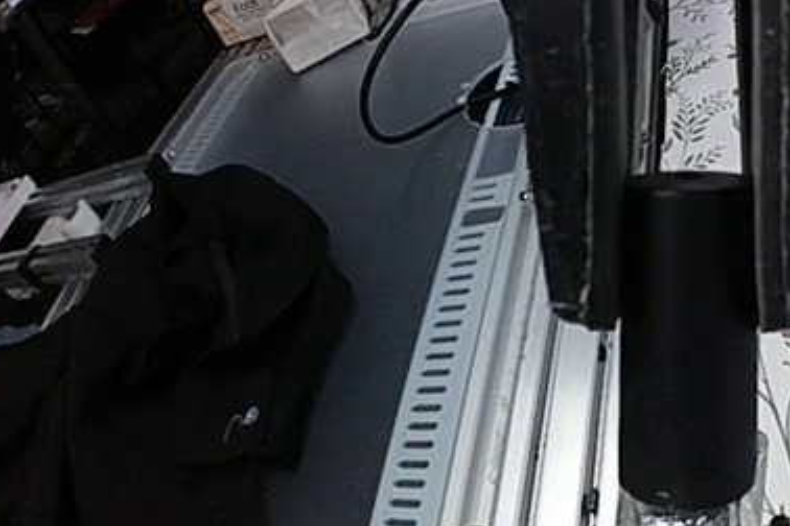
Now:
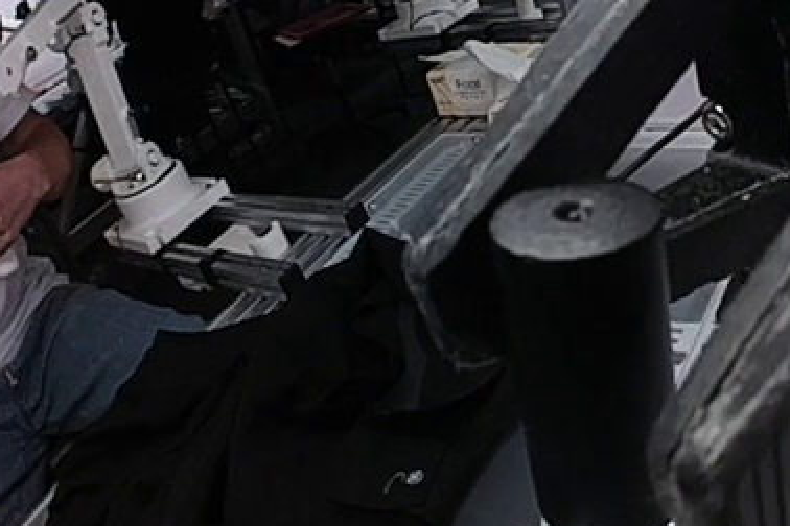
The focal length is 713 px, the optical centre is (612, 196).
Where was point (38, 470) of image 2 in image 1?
out of view
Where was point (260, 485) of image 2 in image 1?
[105, 472]
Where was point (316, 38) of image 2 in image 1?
[111, 18]
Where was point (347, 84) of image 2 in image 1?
[156, 58]
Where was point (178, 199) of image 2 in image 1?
out of view
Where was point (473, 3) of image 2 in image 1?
out of view
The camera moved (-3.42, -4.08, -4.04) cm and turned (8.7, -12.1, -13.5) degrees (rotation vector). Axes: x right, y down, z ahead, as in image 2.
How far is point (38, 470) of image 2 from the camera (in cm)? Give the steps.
Same point in image 1: out of view, so can't triangulate
Depth ≈ 61.9 cm
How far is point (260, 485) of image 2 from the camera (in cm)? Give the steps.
Same point in image 1: (105, 472)
Lens distortion: too large to triangulate
Depth ≈ 40.7 cm
